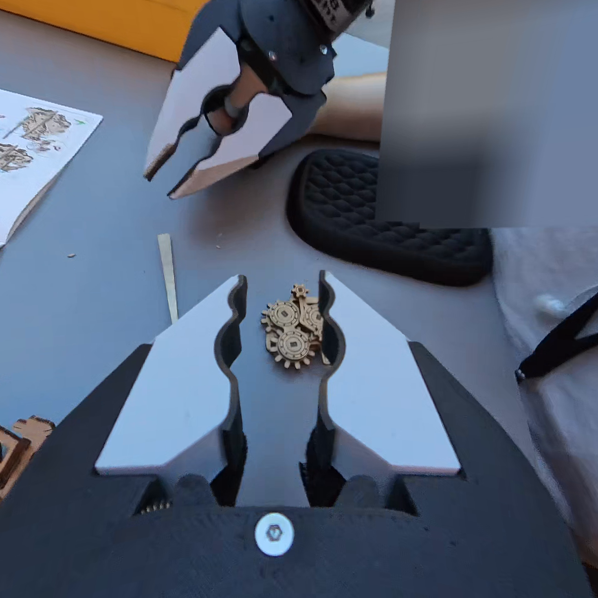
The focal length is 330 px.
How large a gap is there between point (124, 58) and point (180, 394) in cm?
41.8

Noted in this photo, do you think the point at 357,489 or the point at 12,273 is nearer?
the point at 357,489

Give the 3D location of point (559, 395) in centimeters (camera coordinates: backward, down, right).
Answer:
(-22.6, 6.5, 17.2)

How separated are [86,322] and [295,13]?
24.3 cm

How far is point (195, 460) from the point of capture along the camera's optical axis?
66 millimetres

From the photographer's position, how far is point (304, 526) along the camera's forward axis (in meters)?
0.050

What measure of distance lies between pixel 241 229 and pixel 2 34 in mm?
331

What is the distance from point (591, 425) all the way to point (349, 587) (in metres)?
0.237

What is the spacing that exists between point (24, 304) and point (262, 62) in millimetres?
215

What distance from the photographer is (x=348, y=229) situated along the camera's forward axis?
0.262 m

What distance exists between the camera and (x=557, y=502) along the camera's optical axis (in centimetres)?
23.2

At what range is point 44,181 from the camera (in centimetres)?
23.8

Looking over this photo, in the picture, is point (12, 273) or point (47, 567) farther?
point (12, 273)

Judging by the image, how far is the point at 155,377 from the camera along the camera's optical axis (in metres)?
0.081

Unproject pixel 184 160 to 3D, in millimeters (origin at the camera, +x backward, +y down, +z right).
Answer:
(-288, -122, -102)

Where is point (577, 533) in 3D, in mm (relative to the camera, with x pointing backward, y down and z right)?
(-228, 159, 187)

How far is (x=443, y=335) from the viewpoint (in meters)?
0.254

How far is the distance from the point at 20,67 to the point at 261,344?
352 mm

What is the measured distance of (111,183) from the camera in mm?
254

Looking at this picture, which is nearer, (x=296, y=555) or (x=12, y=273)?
(x=296, y=555)

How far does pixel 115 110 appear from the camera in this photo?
0.985 ft
